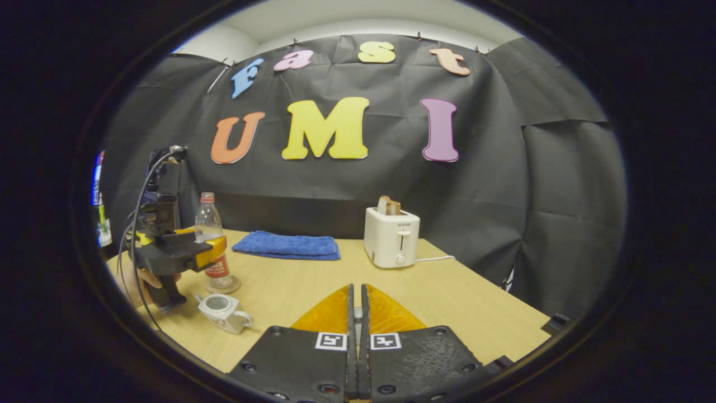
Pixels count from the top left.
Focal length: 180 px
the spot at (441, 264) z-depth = 46.8cm.
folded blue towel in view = Yes.
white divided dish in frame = No.
